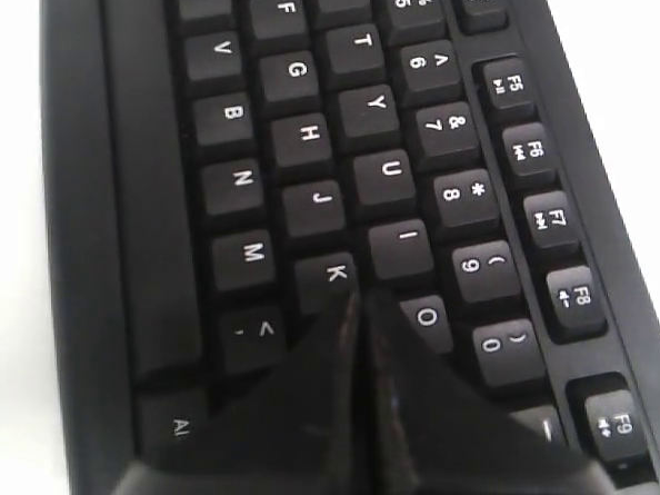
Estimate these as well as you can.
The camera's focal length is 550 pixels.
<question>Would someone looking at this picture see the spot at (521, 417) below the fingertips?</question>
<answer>yes</answer>
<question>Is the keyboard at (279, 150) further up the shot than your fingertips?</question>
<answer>yes</answer>
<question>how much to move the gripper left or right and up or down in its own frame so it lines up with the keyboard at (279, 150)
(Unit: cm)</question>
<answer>2.1 cm to the left / 3.7 cm up</answer>
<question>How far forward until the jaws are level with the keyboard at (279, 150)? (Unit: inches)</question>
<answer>1.5 in</answer>
